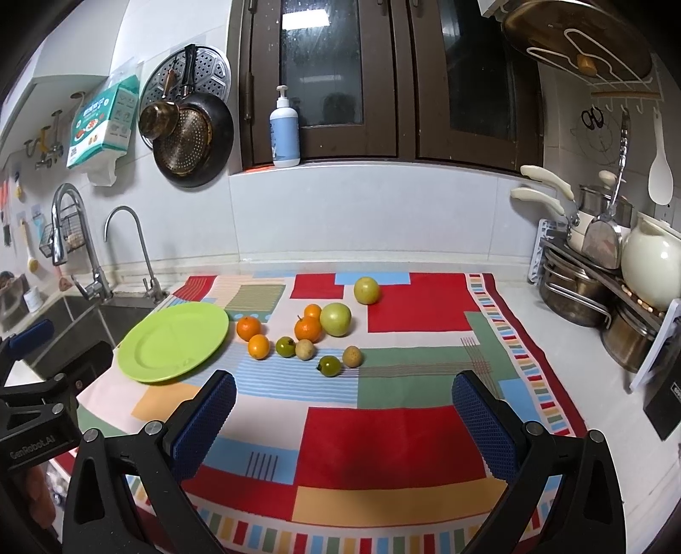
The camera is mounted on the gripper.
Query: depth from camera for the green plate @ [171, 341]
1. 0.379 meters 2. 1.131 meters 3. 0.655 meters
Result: 1
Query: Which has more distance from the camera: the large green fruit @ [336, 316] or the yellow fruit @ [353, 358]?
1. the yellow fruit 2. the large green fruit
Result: 2
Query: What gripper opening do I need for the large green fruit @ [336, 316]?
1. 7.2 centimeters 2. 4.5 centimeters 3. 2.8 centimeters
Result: 2
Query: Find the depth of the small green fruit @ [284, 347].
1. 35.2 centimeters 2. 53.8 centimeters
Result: 1
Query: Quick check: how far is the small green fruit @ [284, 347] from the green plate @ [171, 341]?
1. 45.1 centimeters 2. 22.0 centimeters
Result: 2
